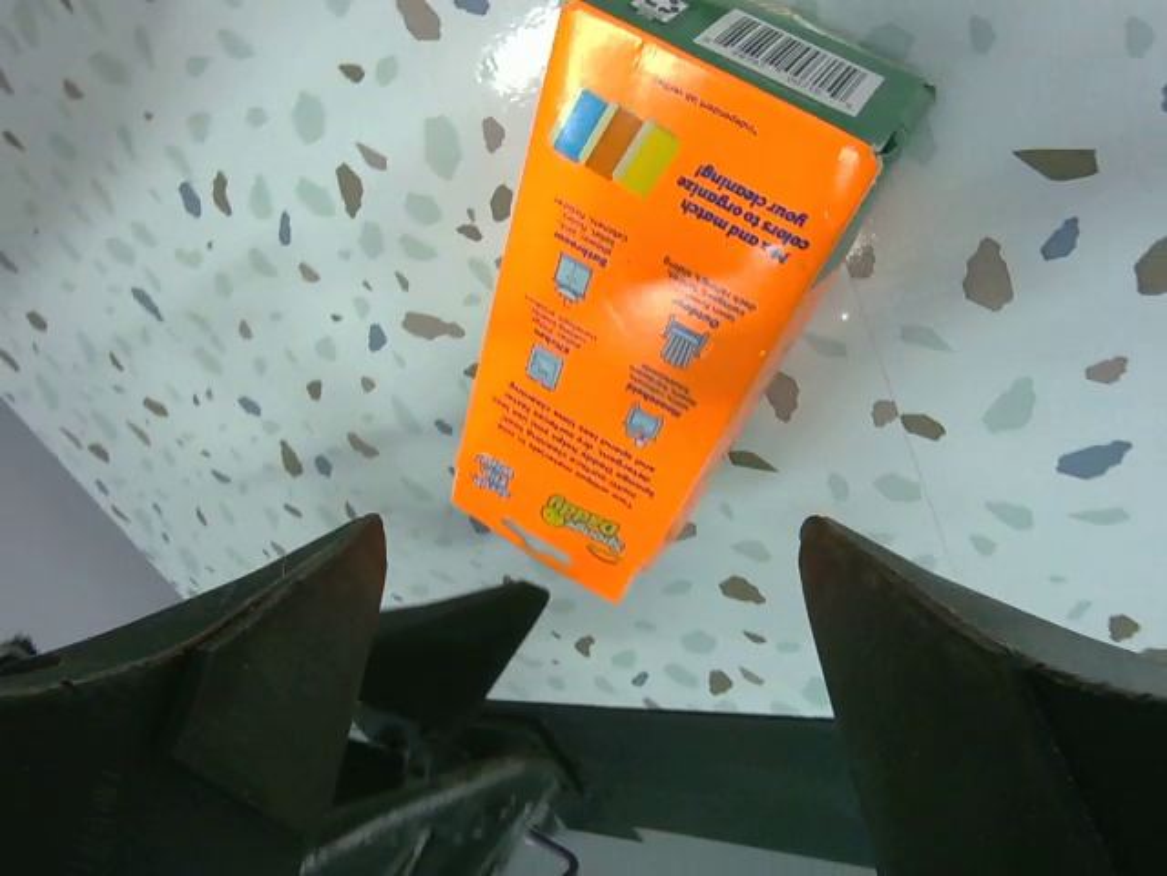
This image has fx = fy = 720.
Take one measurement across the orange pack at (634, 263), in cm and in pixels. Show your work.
Physical size ≈ 6.9 cm
Opposite edges: (519, 196), (782, 349)
Size in the image = √((782 − 519)² + (349 − 196)²) = 304 px
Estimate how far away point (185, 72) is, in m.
0.27
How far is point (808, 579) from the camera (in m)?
0.15
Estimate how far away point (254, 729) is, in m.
0.09
